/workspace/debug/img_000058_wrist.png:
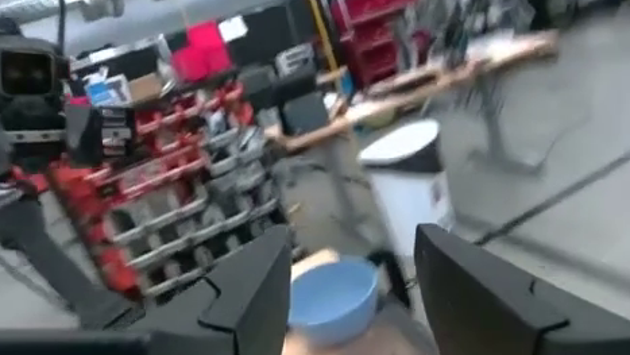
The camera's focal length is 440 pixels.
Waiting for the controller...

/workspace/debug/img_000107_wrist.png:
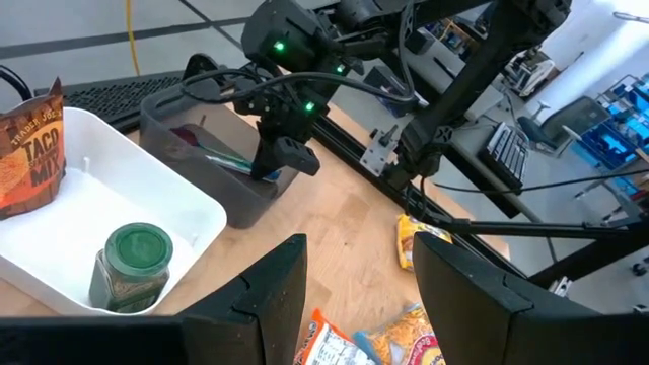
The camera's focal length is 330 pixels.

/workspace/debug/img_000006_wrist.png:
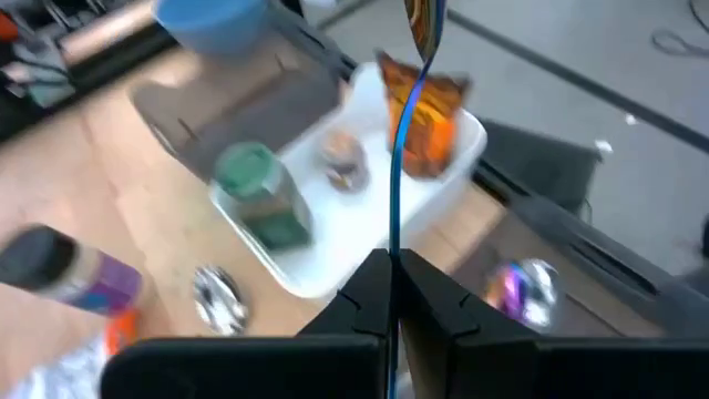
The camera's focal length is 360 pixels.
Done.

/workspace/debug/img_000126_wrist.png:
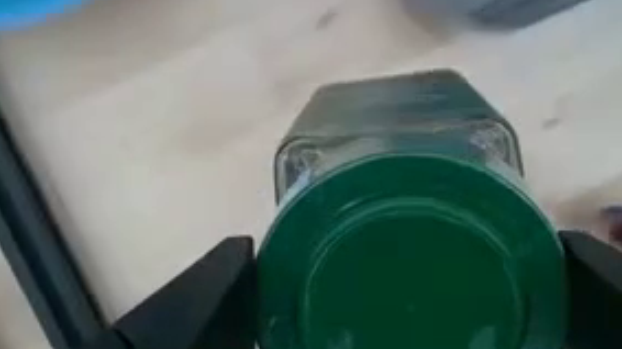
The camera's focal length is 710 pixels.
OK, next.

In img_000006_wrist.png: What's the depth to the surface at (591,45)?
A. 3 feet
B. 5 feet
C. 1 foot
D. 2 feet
B
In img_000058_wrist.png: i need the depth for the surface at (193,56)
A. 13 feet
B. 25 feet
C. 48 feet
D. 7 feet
D
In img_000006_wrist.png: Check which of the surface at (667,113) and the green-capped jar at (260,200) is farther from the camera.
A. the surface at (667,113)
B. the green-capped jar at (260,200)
A
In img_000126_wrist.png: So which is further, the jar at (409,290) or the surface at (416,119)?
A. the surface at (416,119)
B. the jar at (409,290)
A
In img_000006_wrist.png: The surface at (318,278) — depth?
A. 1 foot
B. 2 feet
A
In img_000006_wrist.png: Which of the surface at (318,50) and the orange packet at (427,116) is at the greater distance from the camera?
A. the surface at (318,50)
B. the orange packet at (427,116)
A
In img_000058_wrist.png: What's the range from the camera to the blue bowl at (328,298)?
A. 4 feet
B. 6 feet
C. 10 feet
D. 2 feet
D
